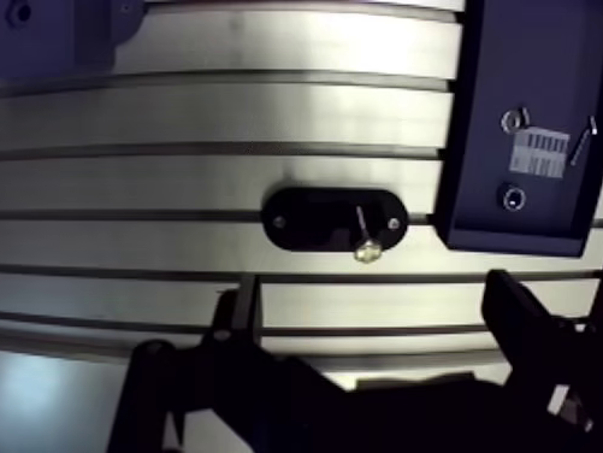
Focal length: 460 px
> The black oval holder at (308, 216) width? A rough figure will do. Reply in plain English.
roughly 4 centimetres
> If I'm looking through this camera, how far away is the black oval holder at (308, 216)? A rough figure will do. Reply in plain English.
The black oval holder at (308, 216) sits about 32 centimetres away.
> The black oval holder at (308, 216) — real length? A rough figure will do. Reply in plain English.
It's about 10 centimetres long.
